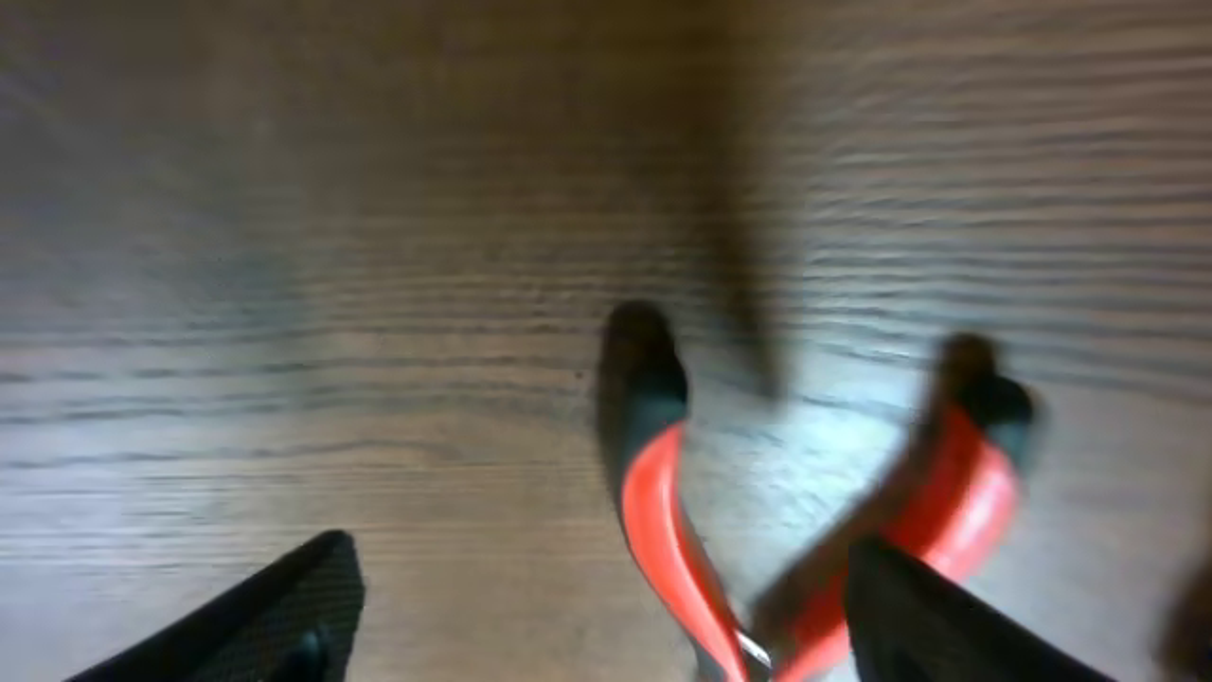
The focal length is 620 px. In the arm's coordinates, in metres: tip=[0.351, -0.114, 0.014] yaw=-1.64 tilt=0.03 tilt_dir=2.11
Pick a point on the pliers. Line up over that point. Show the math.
Pliers: at (949, 527)
Going straight down, the gripper lands at: (603, 464)
Offset right in the picture: about 0.061 m
Offset up in the picture: about -0.005 m
Picture right, in the arm's axes = (cos(yaw), sin(yaw)) = (cos(-1.64), sin(-1.64)) = (-0.069, -0.998)
Picture up, in the arm's axes = (-sin(yaw), cos(yaw)) = (0.998, -0.069)
Move = offset right * picture right + offset up * picture up = 0.061 * (-0.069, -0.998) + (-0.005) * (0.998, -0.069) = (-0.009, -0.061) m
Goal = tip + move = (0.351, -0.114) + (-0.009, -0.061) = (0.342, -0.175) m
Distance to move = sqrt((-0.009)^2 + (-0.061)^2) = 0.062 m
Lined up to begin with (within 0.02 m)? 0.062 >= 0.02, so no
